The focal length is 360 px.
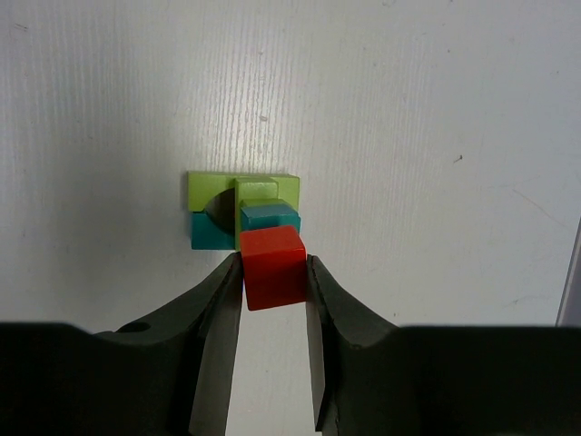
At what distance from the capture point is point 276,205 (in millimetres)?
193

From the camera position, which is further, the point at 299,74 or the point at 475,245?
the point at 475,245

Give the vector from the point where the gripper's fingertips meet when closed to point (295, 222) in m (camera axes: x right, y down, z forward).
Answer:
(0.009, -0.017, 0.030)

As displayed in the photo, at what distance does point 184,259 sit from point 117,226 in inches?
2.01

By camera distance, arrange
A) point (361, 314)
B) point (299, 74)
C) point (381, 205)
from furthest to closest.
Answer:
point (381, 205) > point (299, 74) > point (361, 314)

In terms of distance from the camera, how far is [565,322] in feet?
1.30

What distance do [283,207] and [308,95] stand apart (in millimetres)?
113

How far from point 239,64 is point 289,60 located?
0.119 feet

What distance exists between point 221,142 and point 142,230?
83 mm

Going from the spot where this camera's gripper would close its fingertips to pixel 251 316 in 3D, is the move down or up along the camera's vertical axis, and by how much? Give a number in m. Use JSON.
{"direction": "down", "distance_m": 0.058}

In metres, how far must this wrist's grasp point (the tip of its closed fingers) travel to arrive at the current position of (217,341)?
0.06

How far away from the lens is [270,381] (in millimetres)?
304

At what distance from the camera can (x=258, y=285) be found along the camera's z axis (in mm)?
140

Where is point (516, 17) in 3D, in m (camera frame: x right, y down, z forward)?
(0.191, -0.175, 0.299)

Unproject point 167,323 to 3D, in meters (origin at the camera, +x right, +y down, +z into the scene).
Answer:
(-0.027, 0.022, 0.077)

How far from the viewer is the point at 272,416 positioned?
0.31 meters

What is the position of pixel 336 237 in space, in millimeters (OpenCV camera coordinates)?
(37, 12, 293)

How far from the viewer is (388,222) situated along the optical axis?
30.4cm

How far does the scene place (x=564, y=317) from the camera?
39.5 cm

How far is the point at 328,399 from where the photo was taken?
0.207ft

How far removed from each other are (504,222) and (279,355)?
0.25 meters

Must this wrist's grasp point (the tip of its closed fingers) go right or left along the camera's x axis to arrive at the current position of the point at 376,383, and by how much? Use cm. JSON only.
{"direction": "right", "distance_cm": 1.7}

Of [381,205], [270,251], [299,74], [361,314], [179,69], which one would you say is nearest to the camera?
[361,314]

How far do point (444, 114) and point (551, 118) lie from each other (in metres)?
0.12

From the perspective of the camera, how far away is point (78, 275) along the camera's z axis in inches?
9.55

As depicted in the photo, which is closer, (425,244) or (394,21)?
(394,21)

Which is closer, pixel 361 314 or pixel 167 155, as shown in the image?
pixel 361 314
